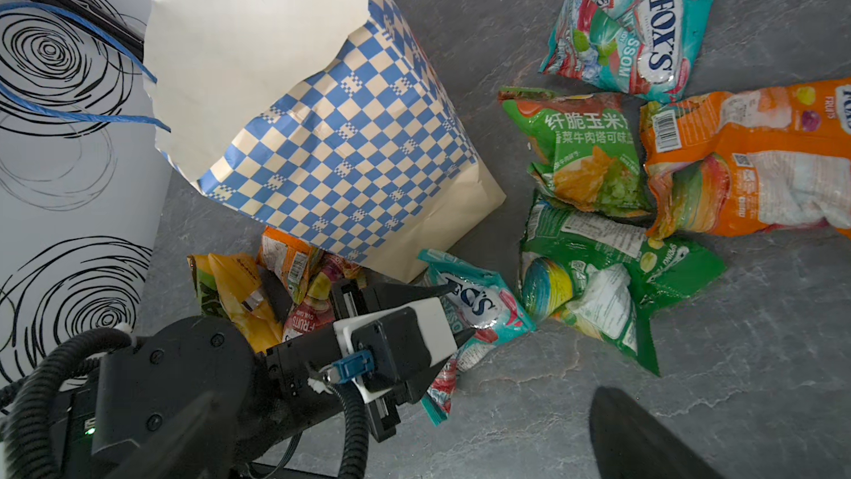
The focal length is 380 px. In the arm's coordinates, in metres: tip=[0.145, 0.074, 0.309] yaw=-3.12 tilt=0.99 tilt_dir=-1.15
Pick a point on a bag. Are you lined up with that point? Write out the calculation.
Bag: at (773, 157)
Spot straight below the gripper: (584, 379)
Gap right in the image ≈ 0.163 m
Gap up in the image ≈ 0.142 m
Image right, in the arm's axes = (cos(yaw), sin(yaw)) = (cos(-3.12), sin(-3.12)) = (-1.000, -0.022)
Image up, in the arm's axes = (-sin(yaw), cos(yaw)) = (0.022, -1.000)
Move = gap right × image right + gap up × image up = 0.163 × (-1.000, -0.022) + 0.142 × (0.022, -1.000) = (-0.160, -0.146) m
Target = tip + move = (0.145, 0.074) + (-0.160, -0.146) = (-0.015, -0.072) m
Length of the move = √((-0.160)² + (-0.146)²) = 0.217 m
Lined up (within 0.02 m)? 0.217 ≥ 0.02, so no
